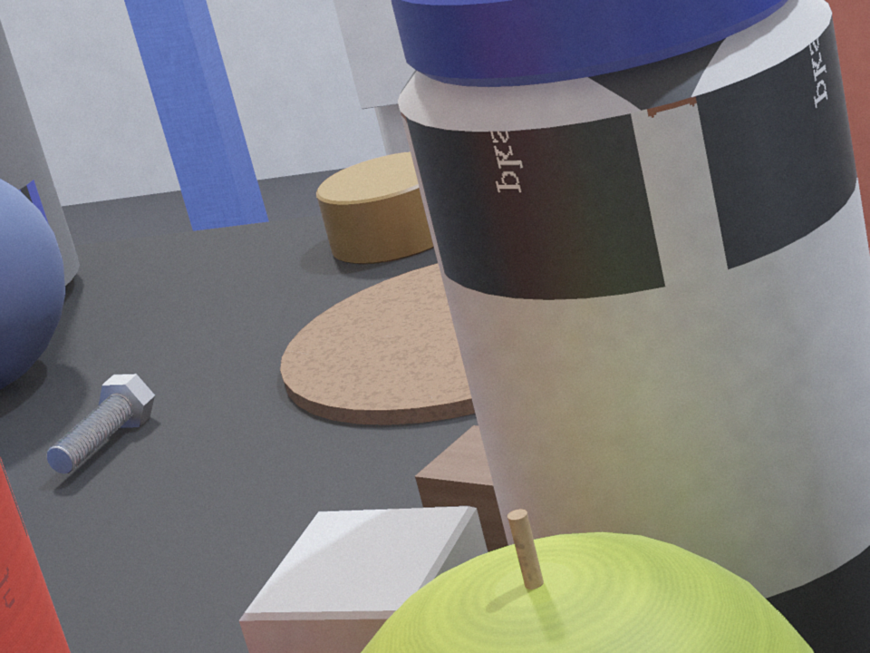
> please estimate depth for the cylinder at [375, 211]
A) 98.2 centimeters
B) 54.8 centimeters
B
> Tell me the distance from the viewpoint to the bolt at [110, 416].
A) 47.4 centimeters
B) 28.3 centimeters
A
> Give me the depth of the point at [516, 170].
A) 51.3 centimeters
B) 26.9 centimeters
B
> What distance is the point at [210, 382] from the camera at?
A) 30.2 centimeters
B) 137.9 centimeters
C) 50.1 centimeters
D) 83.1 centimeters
C
